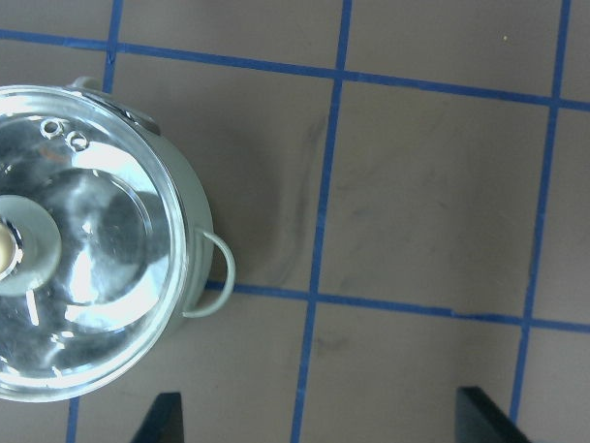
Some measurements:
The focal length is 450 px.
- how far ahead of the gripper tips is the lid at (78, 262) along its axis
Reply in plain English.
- The forward distance from the fingertips along the gripper's pointing direction to the lid at (78, 262) is 0.216 meters.
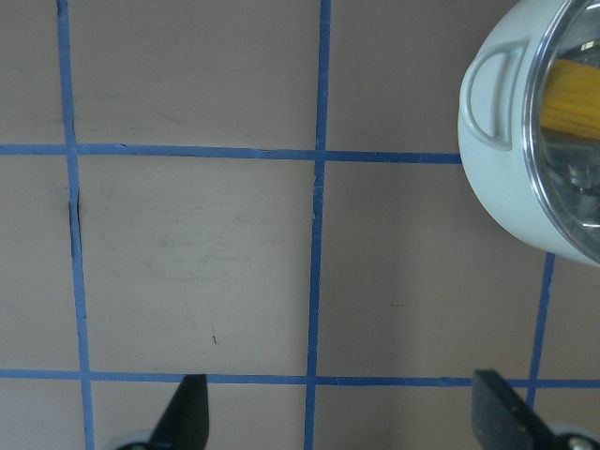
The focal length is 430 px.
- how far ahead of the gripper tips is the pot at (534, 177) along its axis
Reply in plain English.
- The forward distance from the fingertips along the gripper's pointing direction to the pot at (534, 177) is 0.143 meters.
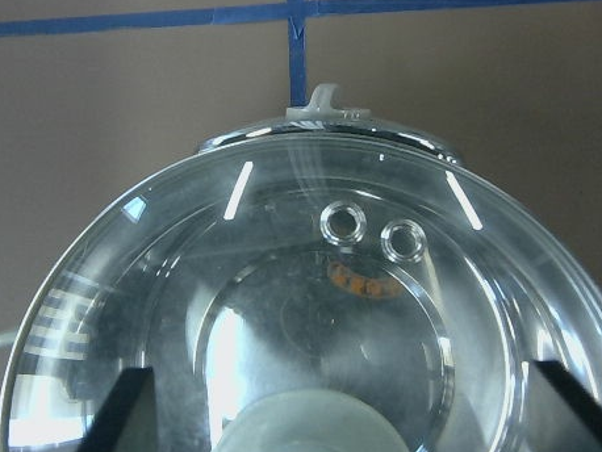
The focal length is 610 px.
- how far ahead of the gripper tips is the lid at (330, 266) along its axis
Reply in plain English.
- The forward distance from the fingertips along the gripper's pointing direction to the lid at (330, 266) is 0.112 meters.
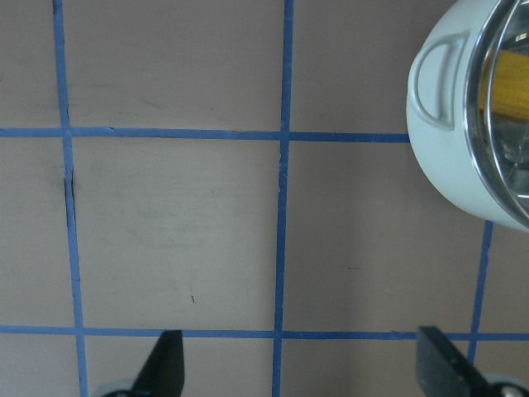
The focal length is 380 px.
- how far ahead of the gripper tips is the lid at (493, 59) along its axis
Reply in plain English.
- The forward distance from the fingertips along the gripper's pointing direction to the lid at (493, 59) is 0.137 meters.
